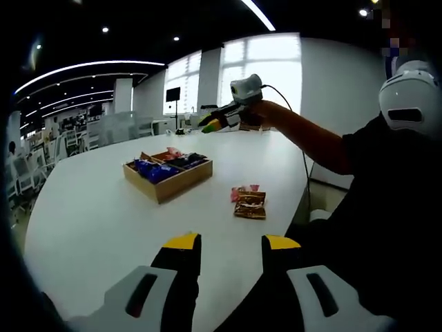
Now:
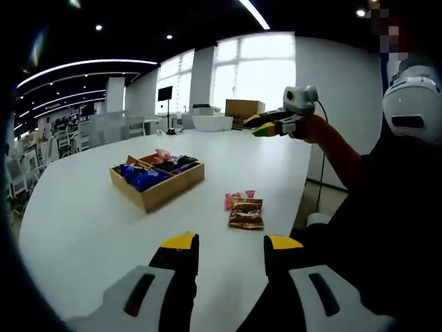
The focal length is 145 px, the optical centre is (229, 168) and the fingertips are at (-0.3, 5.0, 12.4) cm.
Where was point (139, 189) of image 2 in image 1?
[153, 181]
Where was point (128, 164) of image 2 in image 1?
[142, 160]
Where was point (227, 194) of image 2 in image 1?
[233, 188]
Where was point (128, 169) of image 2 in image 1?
[143, 163]
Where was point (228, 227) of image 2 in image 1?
[233, 216]
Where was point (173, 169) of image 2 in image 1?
[183, 164]
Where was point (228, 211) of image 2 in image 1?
[234, 203]
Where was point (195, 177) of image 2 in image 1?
[204, 172]
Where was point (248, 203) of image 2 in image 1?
[252, 195]
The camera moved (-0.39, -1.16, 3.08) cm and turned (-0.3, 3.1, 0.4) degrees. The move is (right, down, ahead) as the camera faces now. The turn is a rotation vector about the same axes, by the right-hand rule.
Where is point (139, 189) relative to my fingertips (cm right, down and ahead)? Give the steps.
Same point in image 1: (153, 181)
Lens distortion: too large to triangulate
Depth ≈ 22.8 cm
Right of the camera ≈ -16.4 cm
Down from the camera ≈ 3.9 cm
From the fingertips = (right, down, depth) - fingertips = (-16.4, 3.9, 22.8) - (-0.3, 5.0, 12.4) = (-16.1, -1.1, 10.4) cm
Between the fingers? no
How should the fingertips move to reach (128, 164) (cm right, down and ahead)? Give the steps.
Same point in image 1: (142, 160)
Lens distortion: too large to triangulate
Depth ≈ 26.3 cm
Right of the camera ≈ -22.0 cm
Down from the camera ≈ -0.7 cm
From the fingertips = (right, down, depth) - fingertips = (-22.0, -0.7, 26.3) - (-0.3, 5.0, 12.4) = (-21.7, -5.7, 13.9) cm
Between the fingers? no
